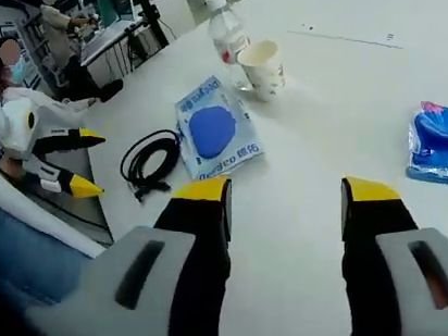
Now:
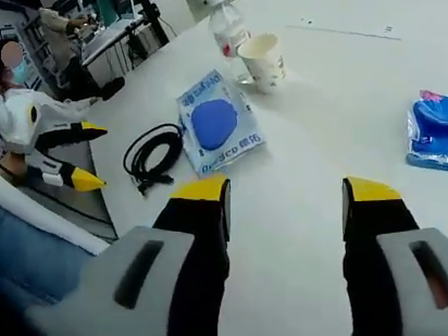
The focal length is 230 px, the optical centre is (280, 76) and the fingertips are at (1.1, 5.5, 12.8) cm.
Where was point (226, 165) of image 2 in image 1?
[224, 174]
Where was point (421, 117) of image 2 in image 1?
[422, 130]
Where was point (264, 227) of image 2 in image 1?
[262, 235]
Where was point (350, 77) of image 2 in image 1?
[351, 86]
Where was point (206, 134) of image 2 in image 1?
[204, 142]
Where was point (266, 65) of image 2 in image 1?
[266, 73]
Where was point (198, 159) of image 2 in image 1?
[195, 167]
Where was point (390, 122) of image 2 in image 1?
[392, 133]
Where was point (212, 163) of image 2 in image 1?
[210, 172]
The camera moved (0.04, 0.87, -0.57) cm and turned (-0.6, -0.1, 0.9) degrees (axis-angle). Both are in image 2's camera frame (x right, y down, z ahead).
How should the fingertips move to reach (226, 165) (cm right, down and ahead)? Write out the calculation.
In image 1: (224, 174)
Lens distortion: too large to triangulate
Depth ~ 28.6 cm
Right of the camera ~ -7.2 cm
Down from the camera ~ 11.9 cm
From the fingertips = (right, down, depth) - fingertips = (-7.2, 11.9, 28.6) - (1.1, 5.5, 12.8) = (-8.3, 6.4, 15.8) cm
Between the fingers? no
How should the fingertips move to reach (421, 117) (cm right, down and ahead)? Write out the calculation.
In image 1: (422, 130)
Lens distortion: too large to triangulate
Depth ~ 22.7 cm
Right of the camera ~ 16.3 cm
Down from the camera ~ 4.8 cm
From the fingertips = (right, down, depth) - fingertips = (16.3, 4.8, 22.7) - (1.1, 5.5, 12.8) = (15.2, -0.7, 9.9) cm
Between the fingers? no
